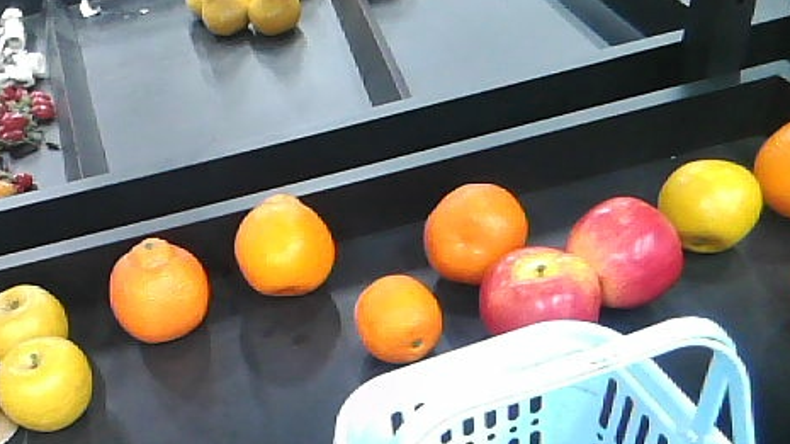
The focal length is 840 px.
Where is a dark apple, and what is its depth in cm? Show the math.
Pixel: (537, 283)
Endpoints: (479, 294), (599, 279)
Size in pixels = √((599 − 479)² + (294 − 279)²) = 121 px
True size ≈ 9.2 cm
Depth = focal length × true size / size in pixels = 840 × 9.2 / 121 = 63.9 cm
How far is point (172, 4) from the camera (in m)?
1.360
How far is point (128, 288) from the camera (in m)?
0.754
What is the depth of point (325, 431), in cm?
68.7
